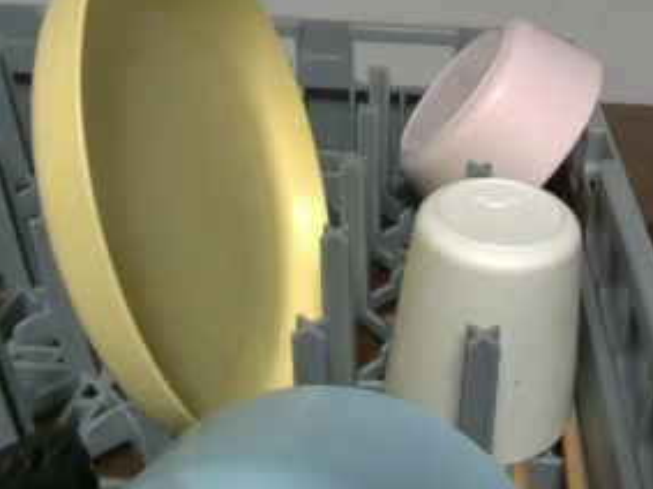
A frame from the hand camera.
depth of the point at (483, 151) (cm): 34.2
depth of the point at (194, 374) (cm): 27.4
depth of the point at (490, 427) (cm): 25.2
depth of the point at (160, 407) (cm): 21.5
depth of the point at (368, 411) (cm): 17.1
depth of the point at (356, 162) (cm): 32.3
